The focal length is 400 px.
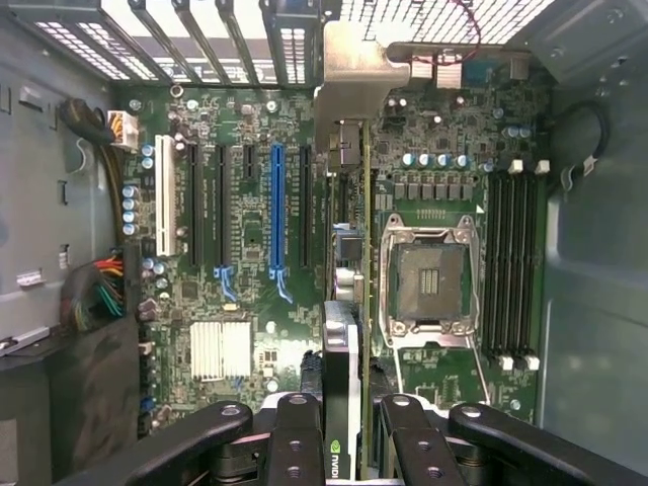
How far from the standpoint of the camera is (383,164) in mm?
300

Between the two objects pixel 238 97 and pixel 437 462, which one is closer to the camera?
pixel 437 462

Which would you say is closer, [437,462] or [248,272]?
[437,462]

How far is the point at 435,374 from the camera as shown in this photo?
0.31m

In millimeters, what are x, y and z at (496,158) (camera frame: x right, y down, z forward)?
(132, -68, 302)

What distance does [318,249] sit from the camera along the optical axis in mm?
301

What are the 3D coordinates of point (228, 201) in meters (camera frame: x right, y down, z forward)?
(-0.071, -0.034, 0.298)

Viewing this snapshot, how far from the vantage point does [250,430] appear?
9.6 centimetres

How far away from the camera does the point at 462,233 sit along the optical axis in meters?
0.30

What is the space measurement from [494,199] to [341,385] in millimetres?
229

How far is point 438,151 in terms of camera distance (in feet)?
0.99

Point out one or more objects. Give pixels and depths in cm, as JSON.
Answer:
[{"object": "gpu", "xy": [342, 384], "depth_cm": 12.7}, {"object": "processor socket", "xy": [426, 279], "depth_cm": 30.6}]

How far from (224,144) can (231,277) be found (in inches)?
3.92

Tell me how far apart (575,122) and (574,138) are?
11 millimetres

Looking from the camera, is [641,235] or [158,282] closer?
[641,235]

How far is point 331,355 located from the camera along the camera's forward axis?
0.418 ft

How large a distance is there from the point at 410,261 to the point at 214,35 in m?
0.20

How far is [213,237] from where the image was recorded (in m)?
0.30
